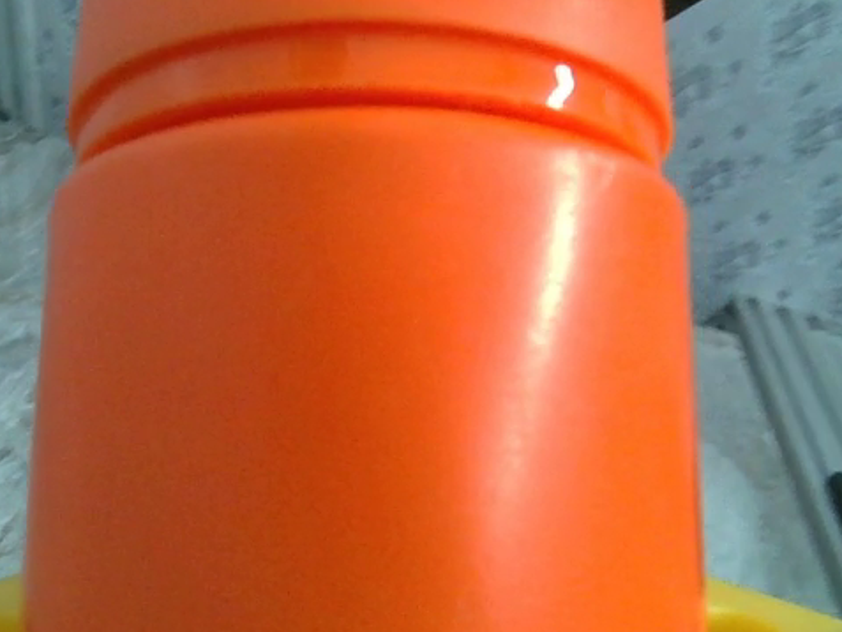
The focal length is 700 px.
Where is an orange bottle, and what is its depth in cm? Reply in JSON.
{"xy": [362, 484], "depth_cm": 4.5}
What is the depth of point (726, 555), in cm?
41.4
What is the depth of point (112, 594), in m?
0.049
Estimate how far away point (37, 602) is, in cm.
5.5
